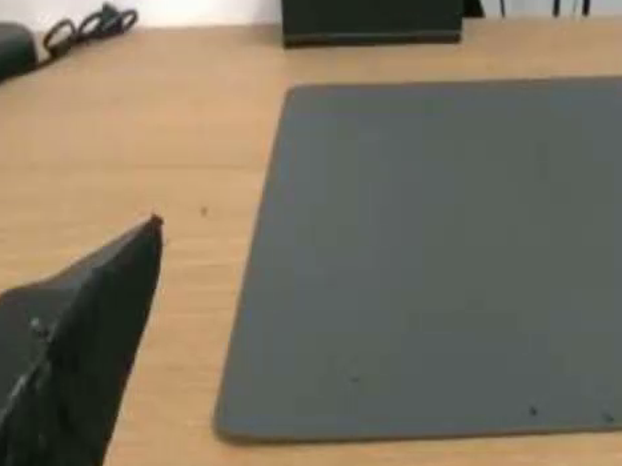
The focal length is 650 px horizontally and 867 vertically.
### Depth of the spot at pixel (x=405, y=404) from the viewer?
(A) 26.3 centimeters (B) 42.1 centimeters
A

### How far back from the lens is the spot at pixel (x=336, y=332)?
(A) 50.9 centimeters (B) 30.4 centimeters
B

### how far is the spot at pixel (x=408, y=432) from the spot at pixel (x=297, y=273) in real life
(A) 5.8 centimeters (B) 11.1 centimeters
B

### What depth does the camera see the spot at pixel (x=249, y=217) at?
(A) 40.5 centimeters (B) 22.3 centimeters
A

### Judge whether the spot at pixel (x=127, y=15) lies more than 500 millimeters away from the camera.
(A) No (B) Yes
B

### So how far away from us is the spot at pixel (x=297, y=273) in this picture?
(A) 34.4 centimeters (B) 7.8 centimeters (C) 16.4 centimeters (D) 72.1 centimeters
A

